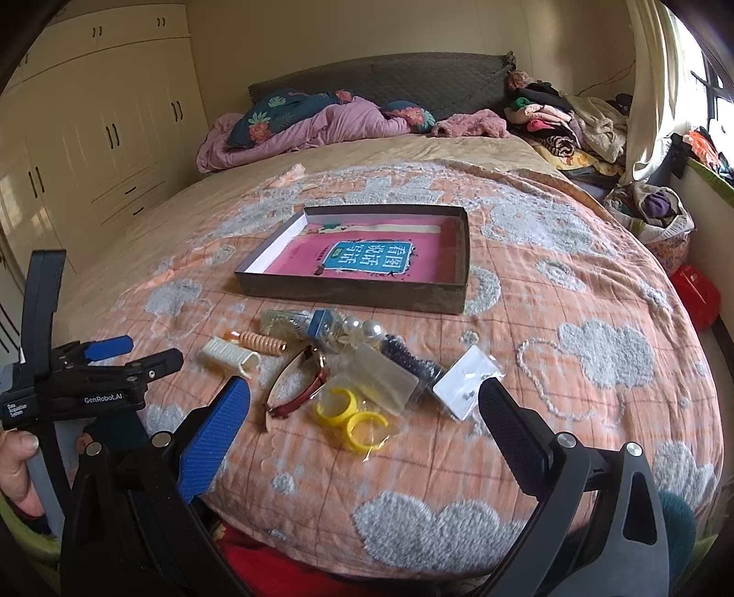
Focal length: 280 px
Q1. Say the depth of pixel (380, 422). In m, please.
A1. 0.22 m

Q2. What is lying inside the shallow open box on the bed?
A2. A pink item with a blue label bearing Chinese writing is lying in the box.

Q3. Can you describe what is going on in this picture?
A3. Black robotic grippers are held over a bed with a patterned cover, where a shallow box and a group of small accessories are laid out, with cupboards and piles of clothes in the background.

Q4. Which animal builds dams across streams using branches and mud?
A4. Beavers build dams out of branches and mud.

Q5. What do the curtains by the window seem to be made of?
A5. They seem to be made of fabric.

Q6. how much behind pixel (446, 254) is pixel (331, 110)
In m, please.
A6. 0.94 m

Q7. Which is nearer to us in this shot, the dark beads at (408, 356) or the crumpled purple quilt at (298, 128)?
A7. The dark beads

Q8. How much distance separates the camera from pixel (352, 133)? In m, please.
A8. 1.38 m

